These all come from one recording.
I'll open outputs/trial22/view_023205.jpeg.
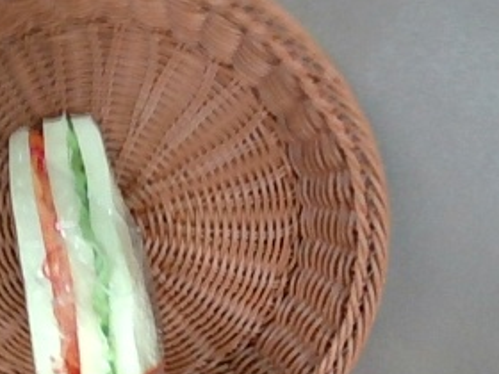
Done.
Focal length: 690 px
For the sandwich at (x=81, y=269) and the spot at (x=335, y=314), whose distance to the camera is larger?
The spot at (x=335, y=314) is the farther one.
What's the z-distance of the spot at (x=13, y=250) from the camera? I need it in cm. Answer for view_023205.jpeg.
37.8 cm from the camera.
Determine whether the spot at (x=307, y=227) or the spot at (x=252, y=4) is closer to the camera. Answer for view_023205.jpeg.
The closer one is the spot at (x=252, y=4).
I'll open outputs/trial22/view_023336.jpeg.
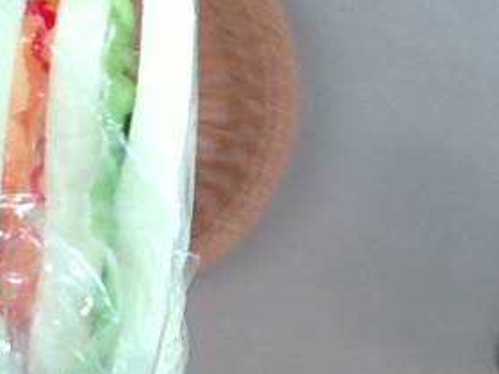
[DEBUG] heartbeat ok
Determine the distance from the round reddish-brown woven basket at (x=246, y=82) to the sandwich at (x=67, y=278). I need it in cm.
I get 39.1 cm.
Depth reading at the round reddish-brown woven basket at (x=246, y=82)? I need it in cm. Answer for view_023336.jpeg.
It's roughly 49.8 cm from the lens.
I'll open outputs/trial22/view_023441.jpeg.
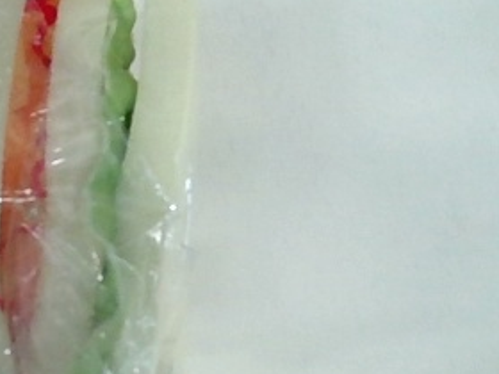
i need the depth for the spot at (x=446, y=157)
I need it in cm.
It's roughly 27.9 cm from the lens.
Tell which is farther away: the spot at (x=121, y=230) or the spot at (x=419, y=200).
That's the spot at (x=419, y=200).
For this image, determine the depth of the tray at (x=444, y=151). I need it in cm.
Depth: 27.8 cm.
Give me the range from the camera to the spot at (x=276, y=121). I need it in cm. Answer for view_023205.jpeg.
Roughly 37.4 cm from the viewpoint.
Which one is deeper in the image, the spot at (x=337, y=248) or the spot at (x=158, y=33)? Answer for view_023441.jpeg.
Farther: the spot at (x=337, y=248)
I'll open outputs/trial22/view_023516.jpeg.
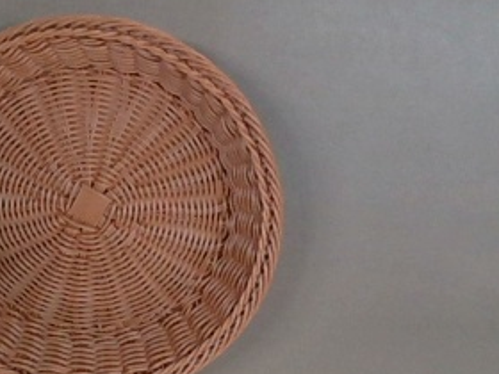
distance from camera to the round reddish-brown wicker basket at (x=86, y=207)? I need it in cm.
Estimated at 54.3 cm.
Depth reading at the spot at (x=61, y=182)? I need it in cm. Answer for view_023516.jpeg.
It's 53.8 cm away.
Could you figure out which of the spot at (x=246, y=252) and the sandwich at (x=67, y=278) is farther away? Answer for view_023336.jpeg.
Looks like the spot at (x=246, y=252).
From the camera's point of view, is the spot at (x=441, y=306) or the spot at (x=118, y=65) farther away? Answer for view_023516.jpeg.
the spot at (x=441, y=306)
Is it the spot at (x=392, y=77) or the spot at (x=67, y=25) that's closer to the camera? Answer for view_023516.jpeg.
I'd say the spot at (x=67, y=25).
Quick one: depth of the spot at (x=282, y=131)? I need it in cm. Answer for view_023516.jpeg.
Depth: 56.0 cm.
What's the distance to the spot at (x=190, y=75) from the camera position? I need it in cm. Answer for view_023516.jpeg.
It's about 49.1 cm away.
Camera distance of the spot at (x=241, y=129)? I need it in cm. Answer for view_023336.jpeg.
51.1 cm or so.
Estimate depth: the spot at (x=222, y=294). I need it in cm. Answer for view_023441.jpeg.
28.1 cm, roughly.
